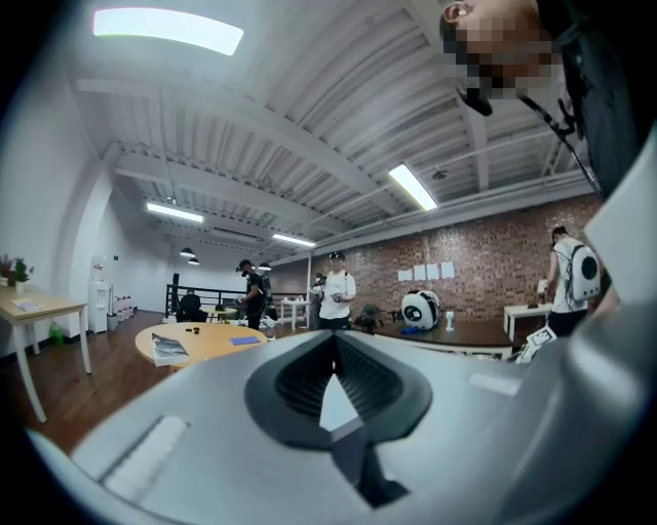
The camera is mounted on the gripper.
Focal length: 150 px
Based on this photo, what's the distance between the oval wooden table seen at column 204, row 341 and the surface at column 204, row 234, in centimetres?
about 426.3 cm
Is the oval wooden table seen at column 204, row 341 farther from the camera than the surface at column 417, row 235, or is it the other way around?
the surface at column 417, row 235
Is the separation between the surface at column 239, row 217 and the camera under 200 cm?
no
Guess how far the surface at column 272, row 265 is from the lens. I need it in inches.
about 208.0 in
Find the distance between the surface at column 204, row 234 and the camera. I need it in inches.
about 149.1 in
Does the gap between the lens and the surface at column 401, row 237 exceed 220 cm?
yes
